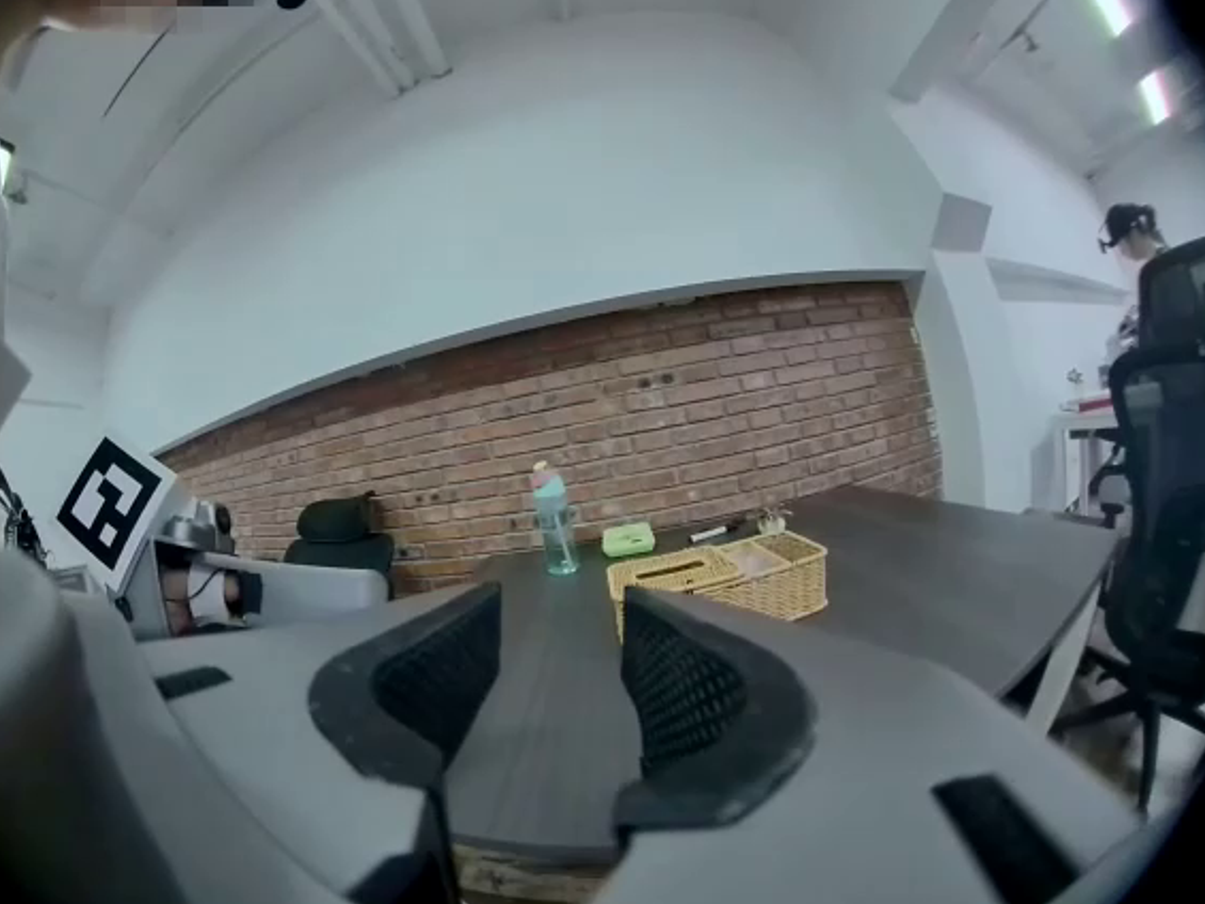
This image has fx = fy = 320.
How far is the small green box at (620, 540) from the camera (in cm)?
81.8
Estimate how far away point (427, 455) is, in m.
1.023
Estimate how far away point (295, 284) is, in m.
0.965
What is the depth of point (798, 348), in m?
0.891
